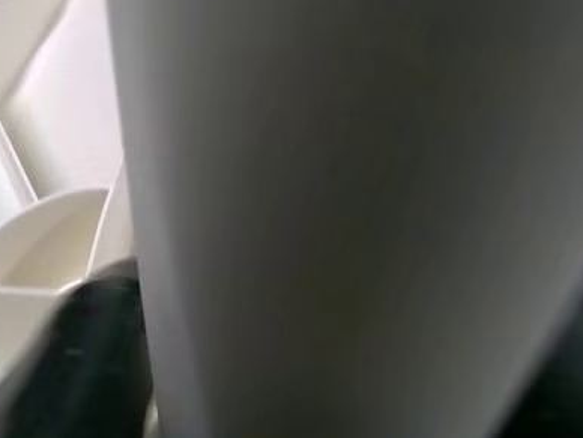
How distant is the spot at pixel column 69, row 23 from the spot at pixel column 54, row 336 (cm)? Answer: around 25.8 cm
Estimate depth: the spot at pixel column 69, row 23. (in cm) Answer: around 28.1 cm
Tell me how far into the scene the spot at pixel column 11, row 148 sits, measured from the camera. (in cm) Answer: around 19.4 cm
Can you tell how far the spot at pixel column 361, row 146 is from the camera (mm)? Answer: around 45 mm
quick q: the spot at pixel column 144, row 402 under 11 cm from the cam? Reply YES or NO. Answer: YES
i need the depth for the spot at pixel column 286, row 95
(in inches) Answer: around 1.8 in
